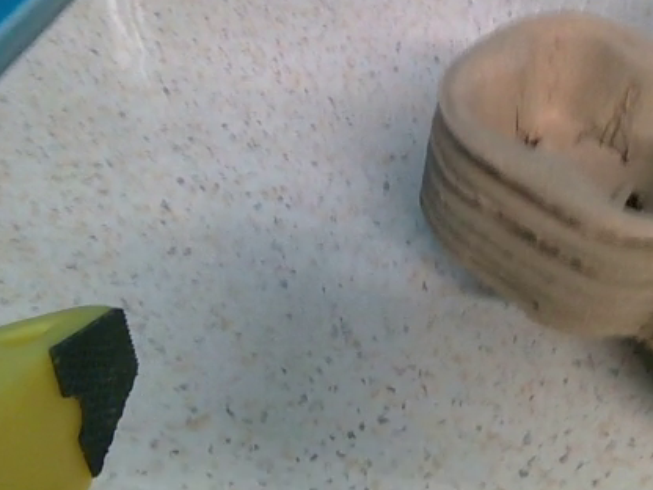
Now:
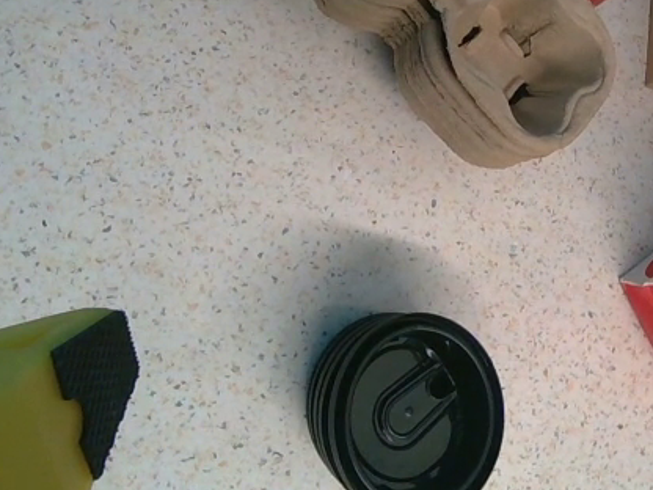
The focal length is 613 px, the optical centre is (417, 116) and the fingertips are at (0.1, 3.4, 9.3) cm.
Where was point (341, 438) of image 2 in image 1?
out of view
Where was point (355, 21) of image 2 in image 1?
[592, 323]
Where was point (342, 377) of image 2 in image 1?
out of view
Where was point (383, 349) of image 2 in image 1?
out of view
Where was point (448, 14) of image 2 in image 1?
out of view
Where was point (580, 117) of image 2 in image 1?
out of view
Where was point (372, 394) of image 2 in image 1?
out of view
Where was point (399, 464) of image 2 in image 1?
out of view
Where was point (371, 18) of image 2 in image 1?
[619, 310]
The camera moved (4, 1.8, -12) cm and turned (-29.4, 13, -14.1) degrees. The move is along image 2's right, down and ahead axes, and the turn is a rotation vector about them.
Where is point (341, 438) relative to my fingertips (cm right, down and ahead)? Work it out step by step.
Same point in image 1: out of view, so can't triangulate
Estimated depth ≈ 27.2 cm
Right of the camera = (x - centre x) * depth / focal length = (341 - 417) * 27.2 / 613 = -3.4 cm
Down from the camera = (y - centre y) * depth / focal length = (438 - 116) * 27.2 / 613 = 14.3 cm
From the fingertips = (right, down, depth) - fingertips = (-3.4, 14.3, 27.2) - (0.1, 3.4, 9.3) = (-3.5, 10.9, 17.9) cm
Would closing now pinch that exact spot? no
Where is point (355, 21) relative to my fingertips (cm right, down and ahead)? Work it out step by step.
Same point in image 1: (592, 323)
Lens distortion: small
Without the rotation = (592, 323) rotated by (29.4, -13, 14.1) degrees = (429, 17)
Shift in x = 429 - 355 = 74 px
Pixels from centre = 429 - 417 = 12 px
Depth = (focal length * move right - pixels from centre * move ahead) / shift = (613 * 4 - 12 * (-12)) / 74 = (2452 - (-144)) / 74 = 2596 / 74 = 35.1 cm
Right of the camera = (x - centre x) * depth / focal length = (355 - 417) * 35.1 / 613 = -3.6 cm
Down from the camera = (y - centre y) * depth / focal length = (21 - 116) * 35.1 / 613 = -5.4 cm
From the fingertips = (right, down, depth) - fingertips = (-3.6, -5.4, 35.1) - (0.1, 3.4, 9.3) = (-3.7, -8.8, 25.8) cm
Would closing now pinch that exact spot? no
